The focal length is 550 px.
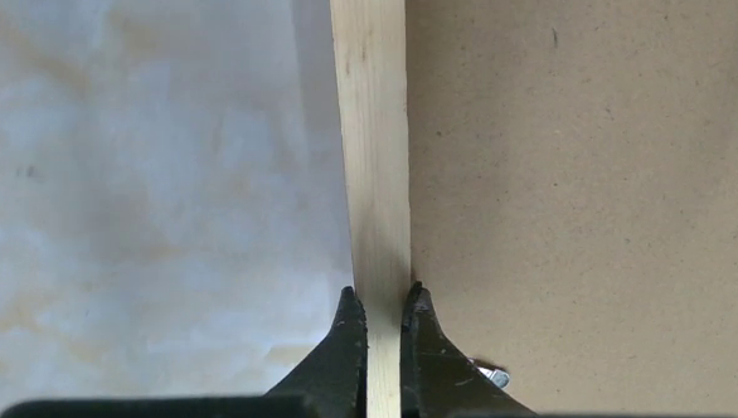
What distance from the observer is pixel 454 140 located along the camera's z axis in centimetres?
14.4

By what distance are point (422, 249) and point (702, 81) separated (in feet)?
0.29

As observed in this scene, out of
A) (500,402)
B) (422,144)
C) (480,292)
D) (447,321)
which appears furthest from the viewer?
(480,292)

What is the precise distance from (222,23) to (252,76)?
0.01m

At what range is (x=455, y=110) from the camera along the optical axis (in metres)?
0.14

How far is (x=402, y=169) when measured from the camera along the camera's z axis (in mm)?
136

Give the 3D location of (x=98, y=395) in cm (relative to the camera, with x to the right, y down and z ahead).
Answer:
(-8.7, 6.0, 17.5)

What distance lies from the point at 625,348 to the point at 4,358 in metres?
0.20

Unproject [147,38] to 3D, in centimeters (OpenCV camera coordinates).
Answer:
(-5.0, -3.8, 12.6)

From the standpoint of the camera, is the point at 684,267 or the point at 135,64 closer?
the point at 135,64

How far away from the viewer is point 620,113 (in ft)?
0.47

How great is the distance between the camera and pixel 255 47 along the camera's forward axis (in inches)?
5.04

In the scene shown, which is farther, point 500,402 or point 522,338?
point 522,338

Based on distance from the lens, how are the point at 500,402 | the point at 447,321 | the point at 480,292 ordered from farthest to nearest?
the point at 480,292 → the point at 447,321 → the point at 500,402

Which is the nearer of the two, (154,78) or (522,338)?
(154,78)

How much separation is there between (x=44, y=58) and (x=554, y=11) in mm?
119

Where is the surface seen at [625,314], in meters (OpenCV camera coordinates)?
(0.083, 0.034, 0.170)

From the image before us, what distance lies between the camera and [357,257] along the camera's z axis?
13.8 cm

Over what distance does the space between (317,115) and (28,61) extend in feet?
0.22

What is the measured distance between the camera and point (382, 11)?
0.12 m

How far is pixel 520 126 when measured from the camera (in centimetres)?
14.4

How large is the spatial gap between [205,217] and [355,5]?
6.7cm

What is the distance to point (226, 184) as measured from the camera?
144 mm
